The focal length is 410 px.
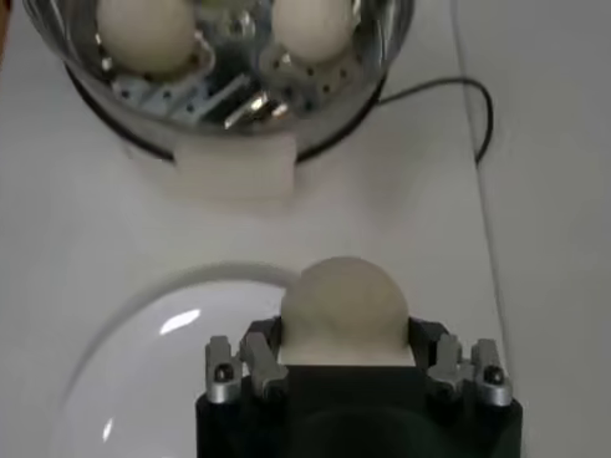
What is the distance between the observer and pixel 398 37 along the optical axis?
30.6 centimetres

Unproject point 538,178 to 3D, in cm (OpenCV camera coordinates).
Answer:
(31.3, -6.8, 53.1)

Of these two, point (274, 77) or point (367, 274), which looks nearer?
point (367, 274)

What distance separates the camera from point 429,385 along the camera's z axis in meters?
0.145

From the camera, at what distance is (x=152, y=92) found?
35.5 cm

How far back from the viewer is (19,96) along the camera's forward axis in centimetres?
49.6

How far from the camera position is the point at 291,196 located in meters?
0.494

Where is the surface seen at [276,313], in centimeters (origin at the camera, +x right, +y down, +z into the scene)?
(-3.0, 9.0, 44.0)

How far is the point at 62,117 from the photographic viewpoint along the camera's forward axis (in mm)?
495

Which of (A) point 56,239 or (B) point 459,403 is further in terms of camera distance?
(A) point 56,239

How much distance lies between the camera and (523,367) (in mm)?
458

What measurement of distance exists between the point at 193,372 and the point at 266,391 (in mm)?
314

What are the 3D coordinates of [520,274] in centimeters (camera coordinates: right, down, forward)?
(26.9, 5.7, 49.4)

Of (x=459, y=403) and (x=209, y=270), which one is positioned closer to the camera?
(x=459, y=403)

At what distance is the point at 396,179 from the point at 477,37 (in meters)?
0.267

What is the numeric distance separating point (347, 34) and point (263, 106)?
4.08 inches

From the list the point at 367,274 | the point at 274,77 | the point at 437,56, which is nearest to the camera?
the point at 367,274

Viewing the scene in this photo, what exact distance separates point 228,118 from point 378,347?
23.6 cm

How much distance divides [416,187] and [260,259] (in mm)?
216

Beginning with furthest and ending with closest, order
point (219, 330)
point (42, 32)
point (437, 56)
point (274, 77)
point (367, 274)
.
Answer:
point (437, 56) → point (219, 330) → point (274, 77) → point (42, 32) → point (367, 274)

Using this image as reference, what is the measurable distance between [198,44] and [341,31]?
129 mm

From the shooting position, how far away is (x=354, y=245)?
48.5 cm

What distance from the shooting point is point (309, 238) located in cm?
48.2
